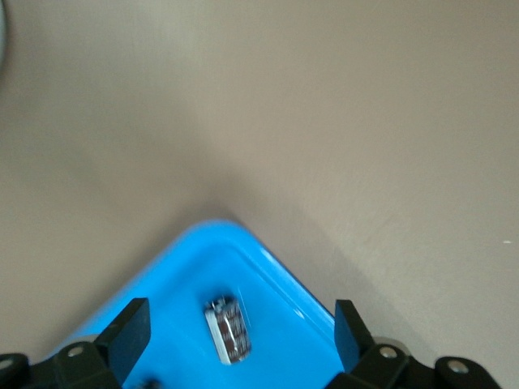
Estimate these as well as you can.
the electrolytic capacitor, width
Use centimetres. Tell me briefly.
Just about 2.9 cm.
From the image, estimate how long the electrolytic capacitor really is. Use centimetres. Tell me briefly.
I make the electrolytic capacitor about 5.5 cm.
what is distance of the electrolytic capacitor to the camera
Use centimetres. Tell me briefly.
Depth: 25.8 cm.
